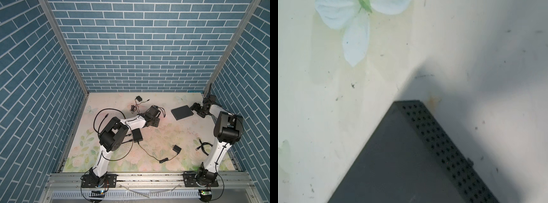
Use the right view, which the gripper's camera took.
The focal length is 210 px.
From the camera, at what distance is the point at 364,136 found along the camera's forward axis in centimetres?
20.4

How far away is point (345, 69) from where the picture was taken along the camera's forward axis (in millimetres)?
218

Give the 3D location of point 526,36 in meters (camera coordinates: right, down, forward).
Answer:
(0.063, -0.034, 0.108)

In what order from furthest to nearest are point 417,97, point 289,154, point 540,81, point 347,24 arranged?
1. point 289,154
2. point 347,24
3. point 417,97
4. point 540,81

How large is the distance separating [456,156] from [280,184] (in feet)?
0.799

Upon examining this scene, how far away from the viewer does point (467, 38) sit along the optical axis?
13.4 centimetres

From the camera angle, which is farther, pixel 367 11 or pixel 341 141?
pixel 341 141

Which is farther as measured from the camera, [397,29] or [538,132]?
[397,29]

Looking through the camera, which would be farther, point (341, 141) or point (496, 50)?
point (341, 141)

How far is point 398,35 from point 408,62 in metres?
0.022

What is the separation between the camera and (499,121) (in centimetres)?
12.1

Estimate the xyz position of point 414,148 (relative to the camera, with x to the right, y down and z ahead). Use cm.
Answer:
(0.2, 2.6, 13.4)

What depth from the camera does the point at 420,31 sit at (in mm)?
159

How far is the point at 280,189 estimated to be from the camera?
301mm

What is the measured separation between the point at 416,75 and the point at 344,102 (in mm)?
86

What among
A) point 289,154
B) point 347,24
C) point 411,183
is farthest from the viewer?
point 289,154

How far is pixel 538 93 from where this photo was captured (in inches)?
4.11

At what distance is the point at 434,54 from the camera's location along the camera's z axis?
0.152 m

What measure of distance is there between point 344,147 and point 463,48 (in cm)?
14.2

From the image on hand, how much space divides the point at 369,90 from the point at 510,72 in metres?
0.122

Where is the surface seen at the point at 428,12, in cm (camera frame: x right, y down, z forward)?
(1.2, -5.8, 15.4)

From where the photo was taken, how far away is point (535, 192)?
0.107m

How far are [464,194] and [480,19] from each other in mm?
97
